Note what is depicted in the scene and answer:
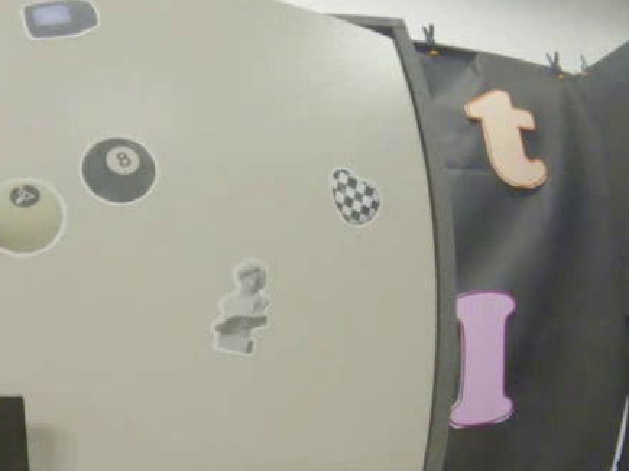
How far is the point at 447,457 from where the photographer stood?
81.4cm

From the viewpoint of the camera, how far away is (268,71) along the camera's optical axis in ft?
1.093

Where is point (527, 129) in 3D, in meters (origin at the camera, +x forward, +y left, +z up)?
(0.988, -0.523, 0.308)

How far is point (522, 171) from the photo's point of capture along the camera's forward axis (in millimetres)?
960

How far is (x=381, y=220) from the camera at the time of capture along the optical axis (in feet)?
1.162

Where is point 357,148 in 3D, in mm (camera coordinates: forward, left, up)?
(359, -37, 78)

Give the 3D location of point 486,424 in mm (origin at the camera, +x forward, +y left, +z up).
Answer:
(835, -381, -398)

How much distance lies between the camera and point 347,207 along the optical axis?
1.116 ft

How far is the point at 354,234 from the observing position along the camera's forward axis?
0.338 metres

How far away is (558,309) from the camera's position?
2.935 feet

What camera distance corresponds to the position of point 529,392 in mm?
853

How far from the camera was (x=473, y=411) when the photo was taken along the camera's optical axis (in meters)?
0.838
